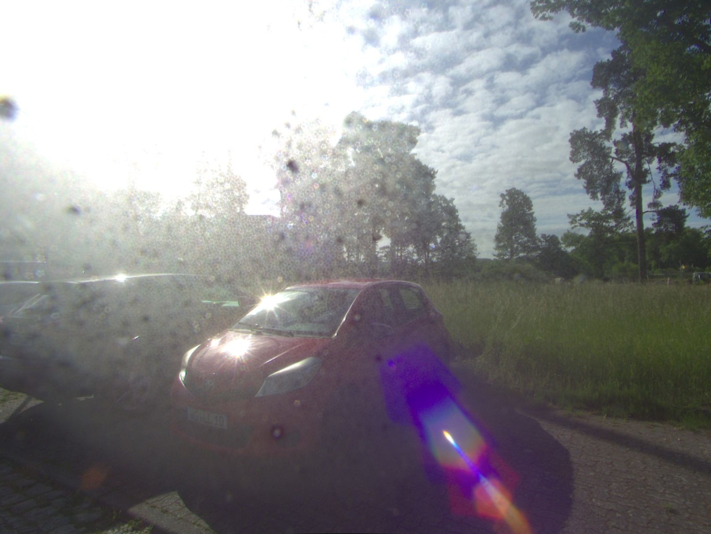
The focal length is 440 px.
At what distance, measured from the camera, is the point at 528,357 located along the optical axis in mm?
6285

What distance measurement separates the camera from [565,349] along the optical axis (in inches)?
245

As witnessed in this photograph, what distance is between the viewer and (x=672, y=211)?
35.3m

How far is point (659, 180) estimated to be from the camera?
3837cm

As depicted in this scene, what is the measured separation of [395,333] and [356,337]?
43cm

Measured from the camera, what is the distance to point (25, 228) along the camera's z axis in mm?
39882

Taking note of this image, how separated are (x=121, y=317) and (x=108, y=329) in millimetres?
198

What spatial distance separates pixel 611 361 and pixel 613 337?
367 millimetres

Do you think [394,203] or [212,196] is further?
[212,196]

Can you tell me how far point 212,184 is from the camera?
70.4m

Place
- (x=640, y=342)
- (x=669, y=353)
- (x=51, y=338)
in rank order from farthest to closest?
(x=640, y=342) > (x=669, y=353) > (x=51, y=338)

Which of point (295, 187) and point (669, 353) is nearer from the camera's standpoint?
point (669, 353)

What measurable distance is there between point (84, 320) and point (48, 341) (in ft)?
1.24

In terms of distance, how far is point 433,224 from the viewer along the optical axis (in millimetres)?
49842

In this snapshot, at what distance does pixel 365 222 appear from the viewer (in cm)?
6196

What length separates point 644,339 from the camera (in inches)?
233

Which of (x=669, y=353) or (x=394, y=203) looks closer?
(x=669, y=353)

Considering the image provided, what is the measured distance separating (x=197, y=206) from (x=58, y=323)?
69.3m

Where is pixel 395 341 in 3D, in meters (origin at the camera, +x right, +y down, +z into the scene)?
(0.41, 0.75, 4.57)

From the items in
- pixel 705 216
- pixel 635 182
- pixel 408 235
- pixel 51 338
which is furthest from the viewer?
pixel 408 235

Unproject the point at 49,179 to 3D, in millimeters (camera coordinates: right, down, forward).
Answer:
(-29565, -8110, 41346)

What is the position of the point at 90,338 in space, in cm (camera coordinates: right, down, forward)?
(-276, 71, 444)

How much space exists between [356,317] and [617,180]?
144ft
